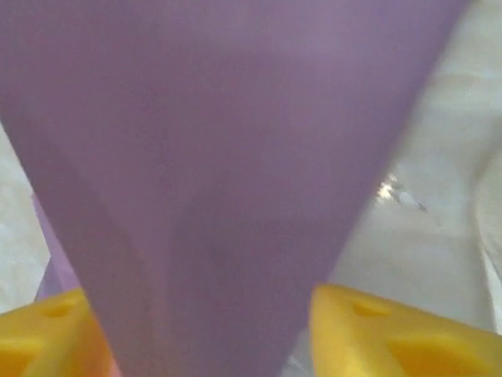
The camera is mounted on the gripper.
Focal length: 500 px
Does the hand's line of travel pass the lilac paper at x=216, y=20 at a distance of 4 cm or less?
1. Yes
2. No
1. Yes

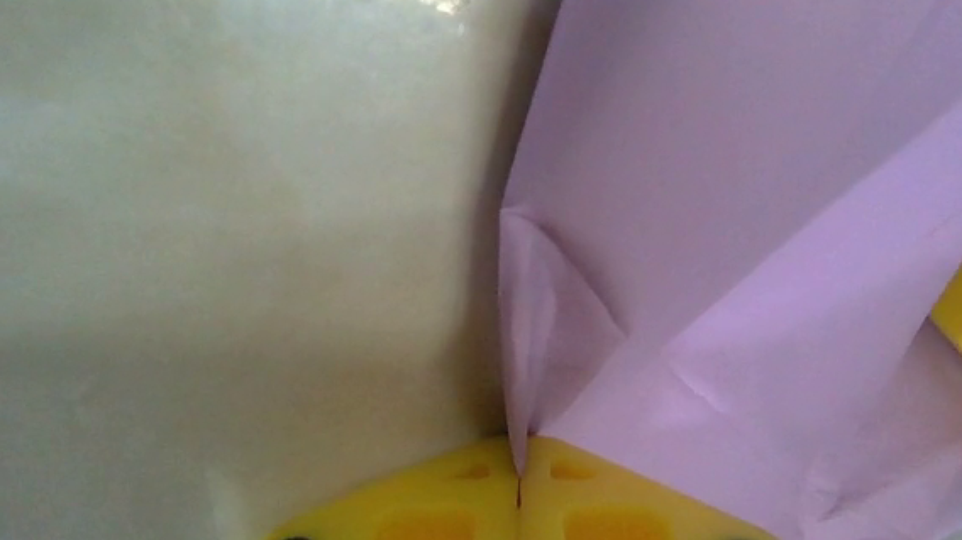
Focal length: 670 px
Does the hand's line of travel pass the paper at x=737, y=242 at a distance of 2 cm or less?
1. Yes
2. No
2. No

